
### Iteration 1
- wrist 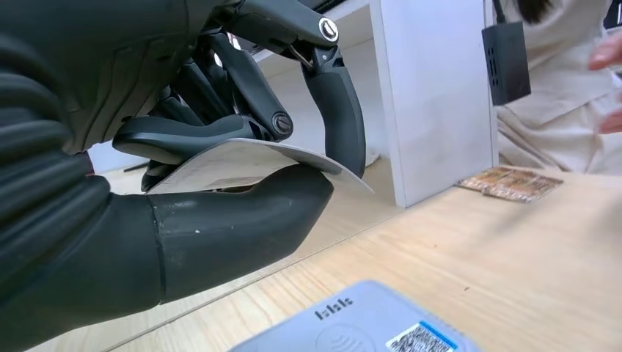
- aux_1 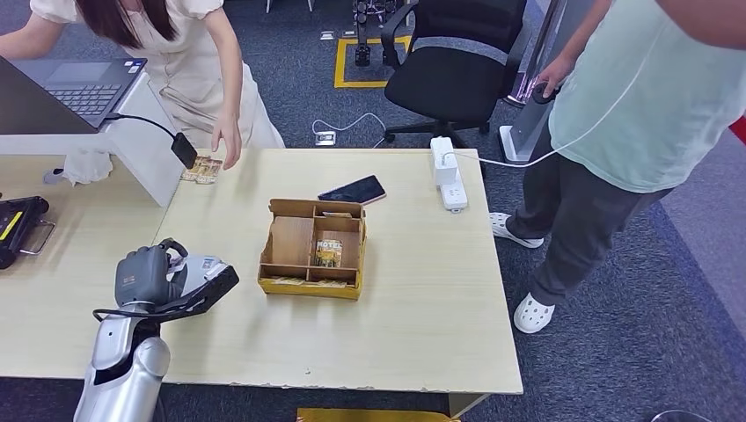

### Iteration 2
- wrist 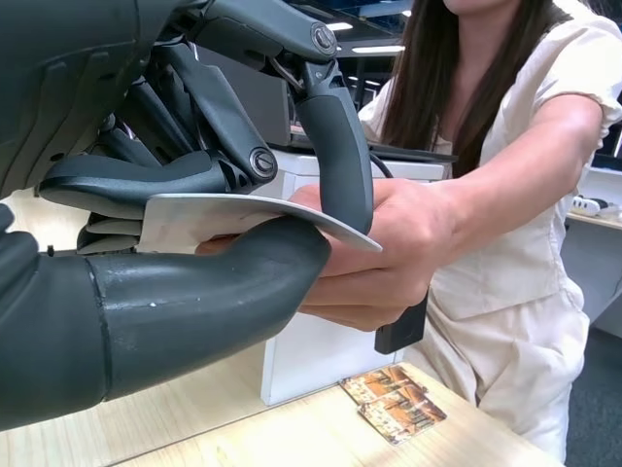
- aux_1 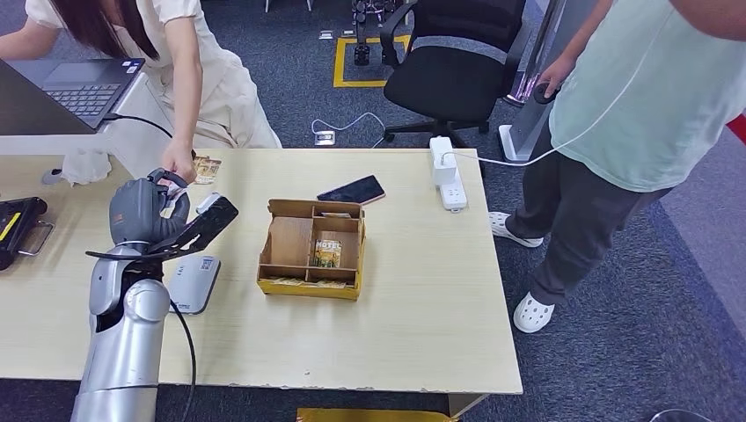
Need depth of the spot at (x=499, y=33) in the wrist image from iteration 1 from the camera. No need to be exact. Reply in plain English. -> It's 10 in away.
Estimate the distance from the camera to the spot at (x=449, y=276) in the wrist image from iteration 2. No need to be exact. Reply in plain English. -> Depth: 25 in.
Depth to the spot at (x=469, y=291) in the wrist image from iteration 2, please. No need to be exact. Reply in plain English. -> The depth is 25 in.
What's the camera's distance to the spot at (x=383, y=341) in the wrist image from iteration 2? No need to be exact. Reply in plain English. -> About 13 in from the camera.
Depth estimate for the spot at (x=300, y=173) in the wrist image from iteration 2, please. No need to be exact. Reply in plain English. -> Depth: 14 in.
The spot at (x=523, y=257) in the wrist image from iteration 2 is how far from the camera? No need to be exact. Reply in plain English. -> Somewhere near 24 in.
